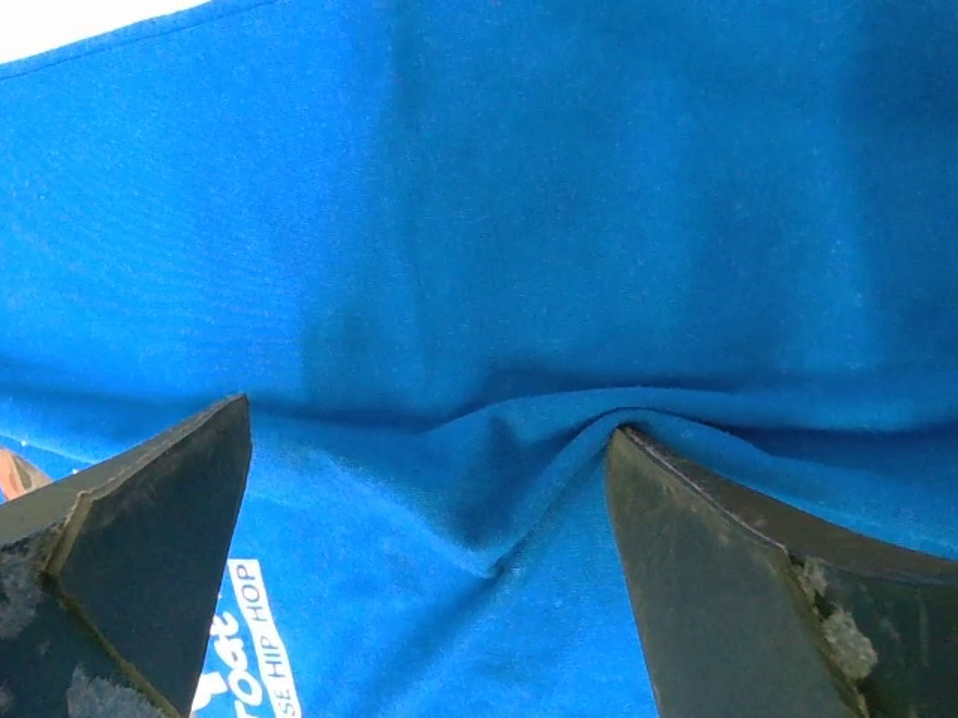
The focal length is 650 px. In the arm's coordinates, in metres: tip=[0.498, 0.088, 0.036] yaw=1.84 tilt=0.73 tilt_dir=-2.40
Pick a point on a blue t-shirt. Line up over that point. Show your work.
Blue t-shirt: at (497, 228)
Where the gripper would land: (443, 415)
Offset right in the image ≈ 0.013 m
Offset up in the image ≈ 0.046 m
Image right, in the arm's axes = (cos(yaw), sin(yaw)) = (cos(1.84), sin(1.84)) = (-0.266, 0.964)
Image up, in the arm's axes = (-sin(yaw), cos(yaw)) = (-0.964, -0.266)
Move = offset right * image right + offset up * image up = 0.013 * (-0.266, 0.964) + 0.046 * (-0.964, -0.266) = (-0.048, 0.000) m
New position = tip + move = (0.498, 0.088) + (-0.048, 0.000) = (0.450, 0.088) m
Length of the move = sqrt((-0.048)^2 + 0.000^2) = 0.048 m
Already lined up (within 0.02 m)? 0.048 >= 0.02, so no
